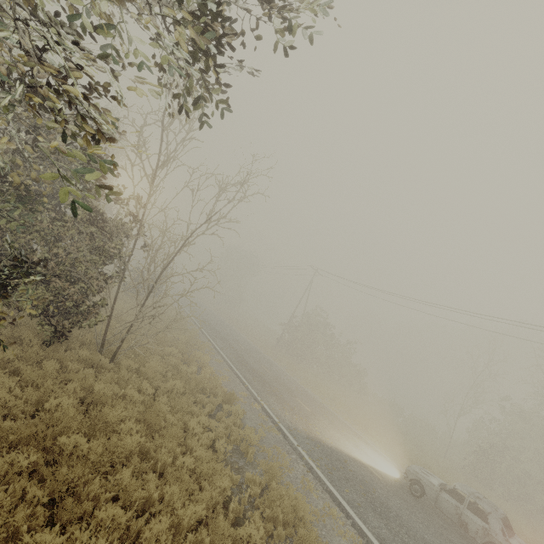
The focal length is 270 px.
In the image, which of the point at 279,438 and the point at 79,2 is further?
the point at 279,438

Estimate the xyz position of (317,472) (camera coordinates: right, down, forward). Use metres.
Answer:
(1.57, 6.92, 9.41)

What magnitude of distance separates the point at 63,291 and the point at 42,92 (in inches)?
327

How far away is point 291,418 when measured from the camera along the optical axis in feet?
42.8

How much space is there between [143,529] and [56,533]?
1.33 metres

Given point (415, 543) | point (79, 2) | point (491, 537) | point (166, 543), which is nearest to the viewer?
point (79, 2)

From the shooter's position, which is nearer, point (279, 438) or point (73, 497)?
point (73, 497)

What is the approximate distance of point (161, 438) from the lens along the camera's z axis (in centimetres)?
691

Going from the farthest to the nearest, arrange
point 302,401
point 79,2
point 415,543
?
1. point 302,401
2. point 415,543
3. point 79,2

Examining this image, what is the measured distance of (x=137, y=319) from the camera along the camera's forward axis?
33.2 ft

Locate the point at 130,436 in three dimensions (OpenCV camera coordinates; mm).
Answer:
(-3384, 3933, 6504)

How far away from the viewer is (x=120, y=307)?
17172 millimetres

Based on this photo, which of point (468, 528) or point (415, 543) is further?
point (468, 528)

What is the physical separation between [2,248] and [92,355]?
4.27m

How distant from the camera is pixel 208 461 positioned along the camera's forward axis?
23.7 feet

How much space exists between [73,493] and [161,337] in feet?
33.0

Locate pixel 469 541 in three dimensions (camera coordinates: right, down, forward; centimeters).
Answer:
(699, 955, 962)

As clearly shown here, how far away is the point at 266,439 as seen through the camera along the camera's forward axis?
33.8ft

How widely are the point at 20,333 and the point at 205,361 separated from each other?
8.10 m
